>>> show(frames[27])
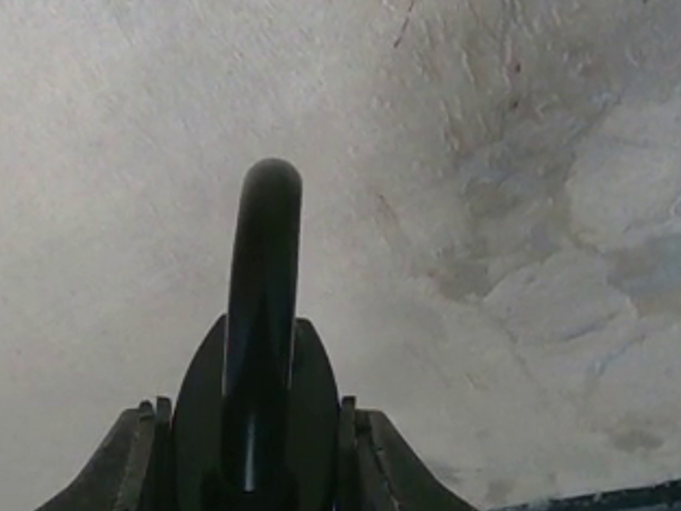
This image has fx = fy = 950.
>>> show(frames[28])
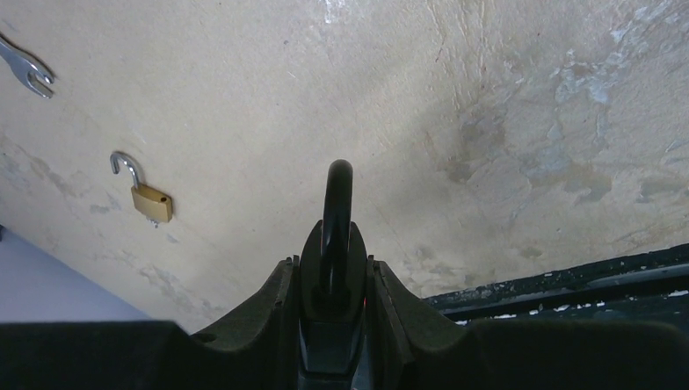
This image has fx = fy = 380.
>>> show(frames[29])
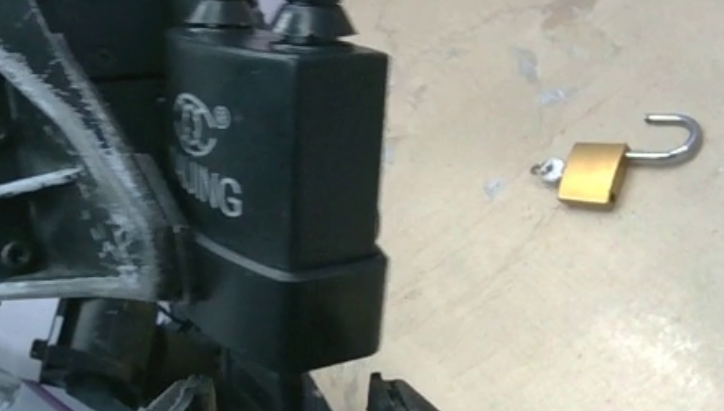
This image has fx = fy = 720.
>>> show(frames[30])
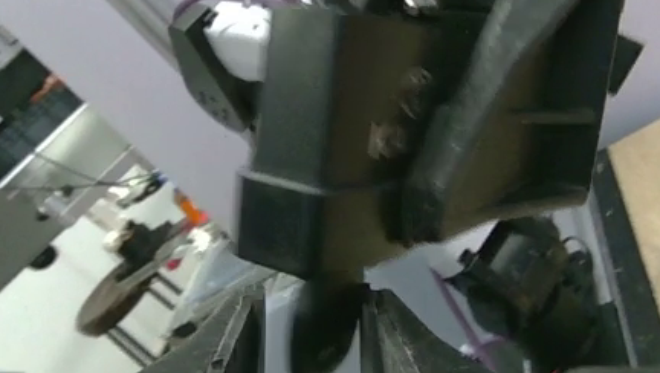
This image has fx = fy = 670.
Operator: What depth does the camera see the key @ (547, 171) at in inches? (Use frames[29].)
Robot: The depth is 17.6 inches.
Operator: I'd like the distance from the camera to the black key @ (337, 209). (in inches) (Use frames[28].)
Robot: The black key @ (337, 209) sits about 4.6 inches away.
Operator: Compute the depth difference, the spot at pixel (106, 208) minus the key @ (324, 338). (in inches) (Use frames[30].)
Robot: I'd say 62.2 inches.
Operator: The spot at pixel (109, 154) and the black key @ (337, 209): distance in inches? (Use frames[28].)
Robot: Looks like 12.0 inches.
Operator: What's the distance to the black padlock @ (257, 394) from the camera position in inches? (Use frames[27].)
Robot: Somewhere near 4.8 inches.
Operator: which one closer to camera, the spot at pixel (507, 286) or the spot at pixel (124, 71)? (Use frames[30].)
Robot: The nearer one is the spot at pixel (507, 286).
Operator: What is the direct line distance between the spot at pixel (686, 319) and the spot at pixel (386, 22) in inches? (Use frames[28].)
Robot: Just about 10.5 inches.
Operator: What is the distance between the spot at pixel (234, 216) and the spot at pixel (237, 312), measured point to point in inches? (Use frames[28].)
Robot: That's roughly 10.3 inches.
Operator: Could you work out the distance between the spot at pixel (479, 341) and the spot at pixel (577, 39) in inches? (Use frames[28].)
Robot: That's roughly 6.5 inches.
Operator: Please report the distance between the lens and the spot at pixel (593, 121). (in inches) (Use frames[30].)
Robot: Close to 7.0 inches.
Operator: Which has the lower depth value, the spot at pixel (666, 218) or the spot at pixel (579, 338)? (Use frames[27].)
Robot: Looks like the spot at pixel (666, 218).
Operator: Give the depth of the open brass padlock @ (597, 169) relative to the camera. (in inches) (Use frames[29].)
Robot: That's 16.2 inches.
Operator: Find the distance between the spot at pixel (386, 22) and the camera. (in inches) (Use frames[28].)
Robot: It's 7.0 inches away.
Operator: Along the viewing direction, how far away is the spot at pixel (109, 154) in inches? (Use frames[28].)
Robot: Close to 13.3 inches.
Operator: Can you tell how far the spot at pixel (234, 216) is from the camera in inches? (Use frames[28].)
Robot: Around 13.5 inches.
